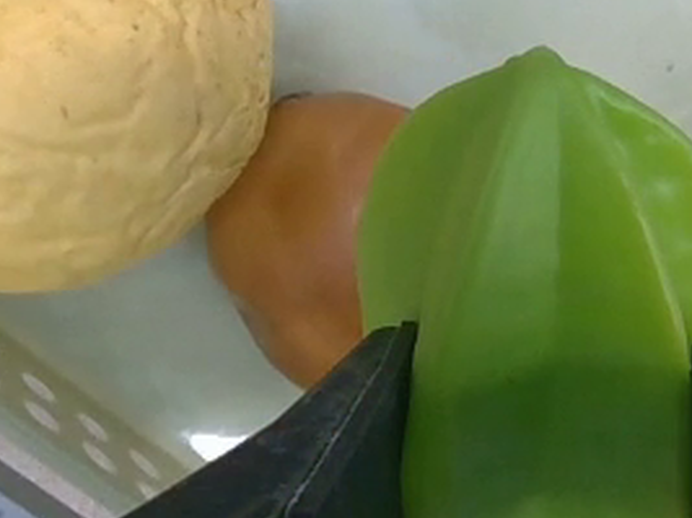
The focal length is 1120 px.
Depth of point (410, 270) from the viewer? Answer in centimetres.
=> The camera is 14.1 cm from point (410, 270).
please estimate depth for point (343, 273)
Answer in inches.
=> Point (343, 273) sits about 9.0 in away.
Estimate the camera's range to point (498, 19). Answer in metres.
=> Estimated at 0.290 m.
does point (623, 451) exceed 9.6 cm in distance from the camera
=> yes
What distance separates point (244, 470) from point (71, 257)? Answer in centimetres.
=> Around 11.6 cm.
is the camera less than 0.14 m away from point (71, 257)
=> no
